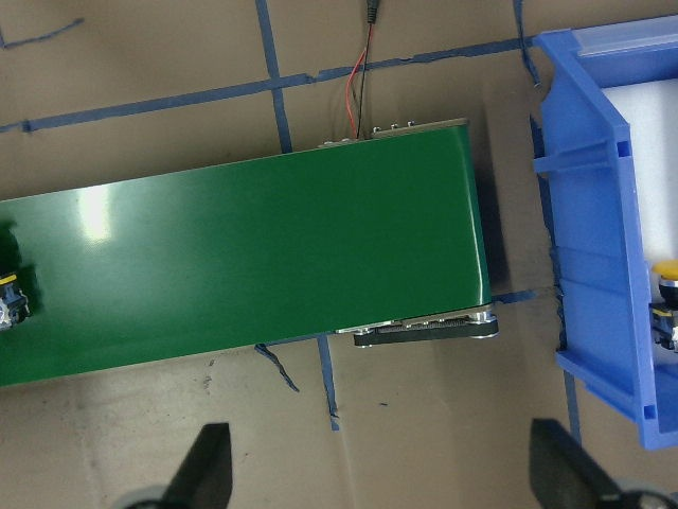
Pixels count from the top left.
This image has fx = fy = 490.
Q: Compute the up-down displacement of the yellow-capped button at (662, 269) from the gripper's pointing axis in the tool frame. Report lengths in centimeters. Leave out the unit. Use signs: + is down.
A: -1.4
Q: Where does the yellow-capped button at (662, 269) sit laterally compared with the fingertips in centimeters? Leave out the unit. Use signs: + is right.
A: +27.2
